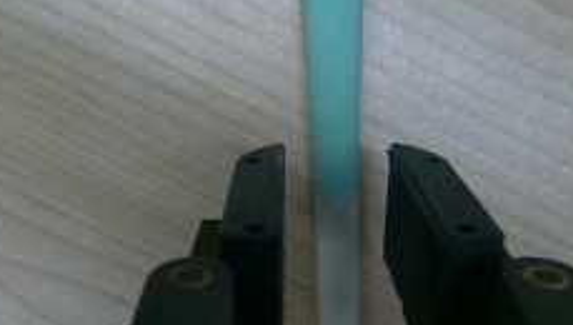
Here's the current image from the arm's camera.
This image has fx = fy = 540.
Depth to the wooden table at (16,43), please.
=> It's 0.117 meters away.
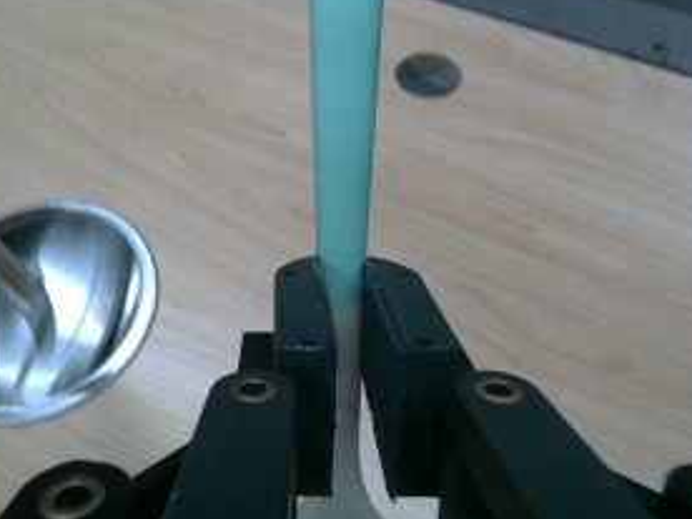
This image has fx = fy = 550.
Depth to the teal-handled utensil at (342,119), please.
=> It's 0.085 meters away.
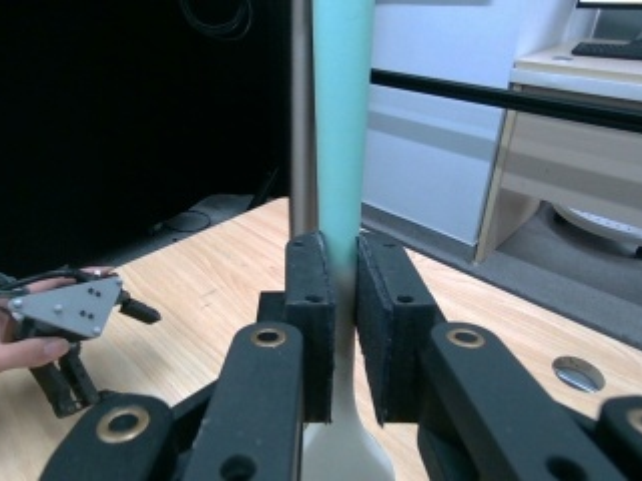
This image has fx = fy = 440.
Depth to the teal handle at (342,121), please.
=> It's 0.086 meters away.
